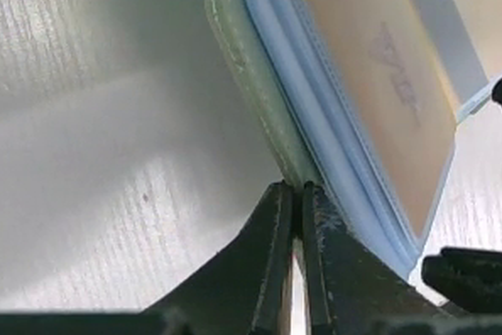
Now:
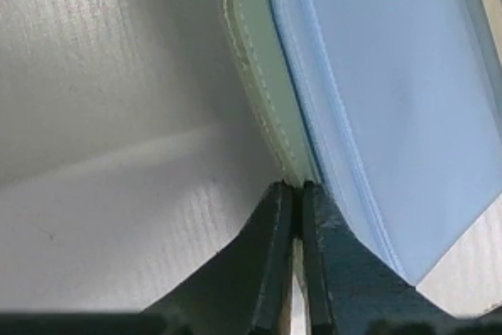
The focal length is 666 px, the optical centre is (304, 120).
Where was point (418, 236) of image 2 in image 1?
hidden
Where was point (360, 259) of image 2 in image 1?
on the gripper
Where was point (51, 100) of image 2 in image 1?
out of view
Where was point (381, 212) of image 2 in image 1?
hidden
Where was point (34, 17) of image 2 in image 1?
out of view
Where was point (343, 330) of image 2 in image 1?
on the gripper
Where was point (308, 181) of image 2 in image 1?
on the gripper
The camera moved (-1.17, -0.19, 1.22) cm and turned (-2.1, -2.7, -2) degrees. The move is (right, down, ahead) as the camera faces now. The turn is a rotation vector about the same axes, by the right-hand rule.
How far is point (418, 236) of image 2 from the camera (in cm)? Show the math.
Same point in image 1: hidden, so can't triangulate
Depth by eye ≈ 17.2 cm
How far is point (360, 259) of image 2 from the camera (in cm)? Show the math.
Same point in image 1: it moves with the camera, so can't triangulate
Depth by eye ≈ 9.8 cm
